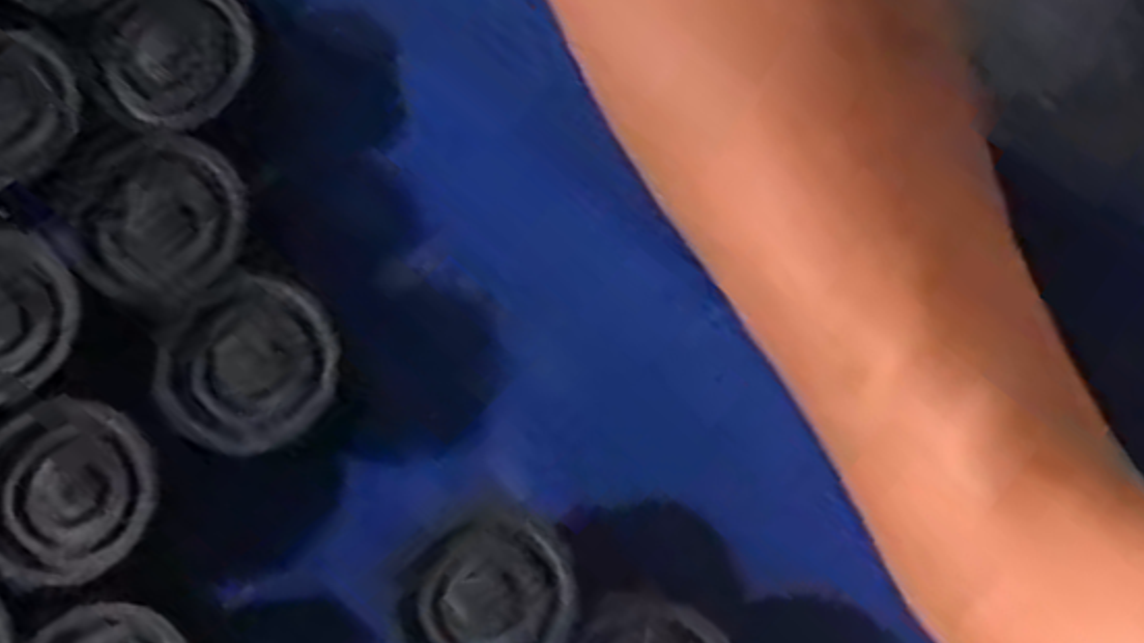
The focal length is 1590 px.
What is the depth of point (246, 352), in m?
0.31
